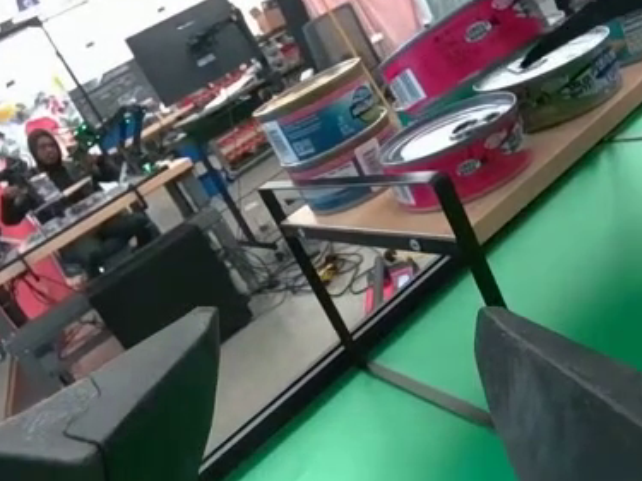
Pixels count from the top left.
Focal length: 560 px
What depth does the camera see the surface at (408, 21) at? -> 5.07m
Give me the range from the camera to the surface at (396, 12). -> 5.03m
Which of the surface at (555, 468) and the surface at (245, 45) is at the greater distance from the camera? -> the surface at (245, 45)
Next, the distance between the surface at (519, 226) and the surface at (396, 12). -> 4.94m
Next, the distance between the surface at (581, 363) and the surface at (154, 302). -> 2.54m
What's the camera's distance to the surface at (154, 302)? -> 2.48m
